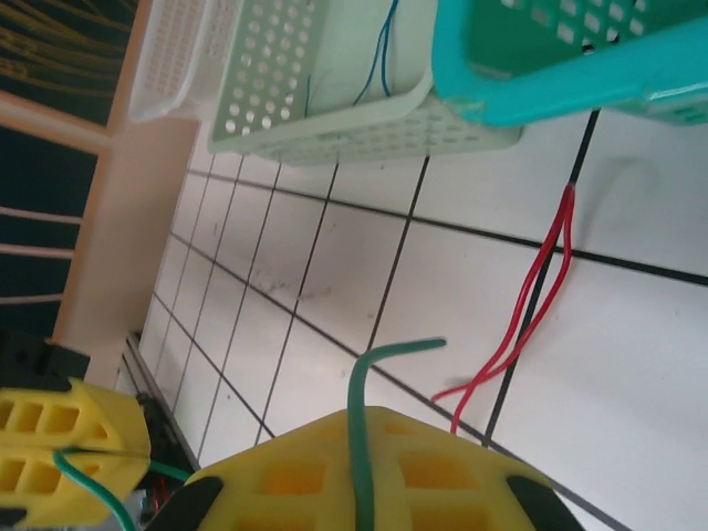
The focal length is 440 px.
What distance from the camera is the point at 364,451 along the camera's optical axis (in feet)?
0.233

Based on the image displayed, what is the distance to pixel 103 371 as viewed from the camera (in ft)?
2.479

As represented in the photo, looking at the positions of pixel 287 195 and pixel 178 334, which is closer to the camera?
pixel 287 195

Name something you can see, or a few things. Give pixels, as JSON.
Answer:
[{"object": "green cable", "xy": [360, 382]}]

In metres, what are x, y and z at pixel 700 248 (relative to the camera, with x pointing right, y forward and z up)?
(0.132, 0.164, 0.008)

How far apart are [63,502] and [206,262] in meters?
0.412

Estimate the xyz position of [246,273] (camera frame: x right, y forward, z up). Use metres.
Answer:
(-0.112, 0.454, -0.004)

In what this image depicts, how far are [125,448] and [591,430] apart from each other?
185 millimetres

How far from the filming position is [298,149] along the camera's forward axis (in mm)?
324

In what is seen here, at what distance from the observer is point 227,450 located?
41.6 cm

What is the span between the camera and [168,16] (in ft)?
1.828

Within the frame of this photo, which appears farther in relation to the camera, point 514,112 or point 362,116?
point 362,116

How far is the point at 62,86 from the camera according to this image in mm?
629

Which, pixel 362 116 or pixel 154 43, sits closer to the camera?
pixel 362 116

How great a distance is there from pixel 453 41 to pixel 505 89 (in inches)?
1.19

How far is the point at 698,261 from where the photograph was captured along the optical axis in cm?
16.4

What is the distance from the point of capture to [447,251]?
25.7 cm

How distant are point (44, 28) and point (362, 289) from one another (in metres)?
0.632
